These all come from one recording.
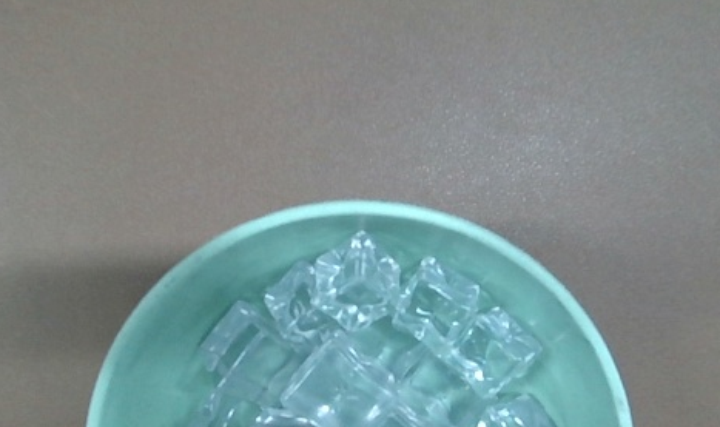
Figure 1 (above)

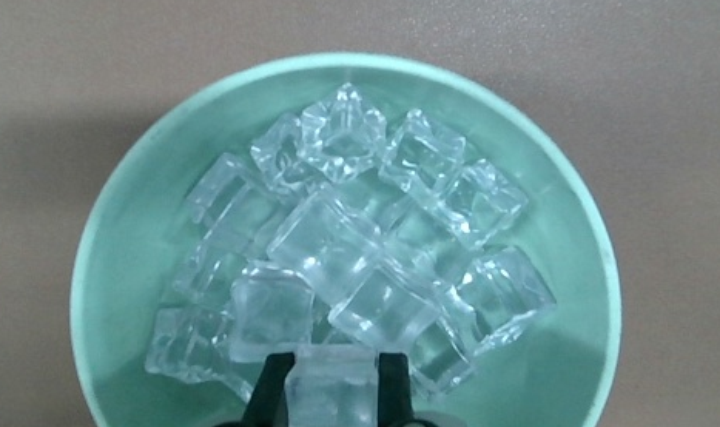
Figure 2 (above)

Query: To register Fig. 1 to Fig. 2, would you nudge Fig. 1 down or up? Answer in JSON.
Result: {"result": "up"}
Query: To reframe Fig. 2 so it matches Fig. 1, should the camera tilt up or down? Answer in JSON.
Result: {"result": "up"}
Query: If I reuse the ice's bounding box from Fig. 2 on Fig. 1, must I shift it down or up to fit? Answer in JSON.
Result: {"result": "down"}
